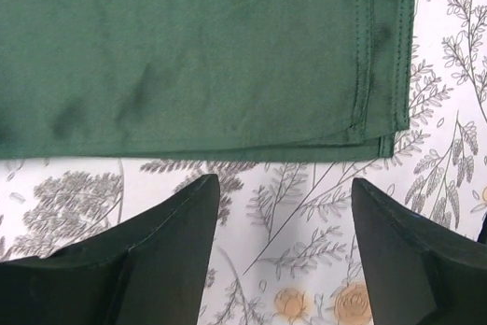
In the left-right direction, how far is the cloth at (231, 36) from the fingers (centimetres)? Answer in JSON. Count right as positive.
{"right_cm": -2.7}
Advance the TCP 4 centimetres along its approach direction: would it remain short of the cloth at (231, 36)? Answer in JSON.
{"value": true}
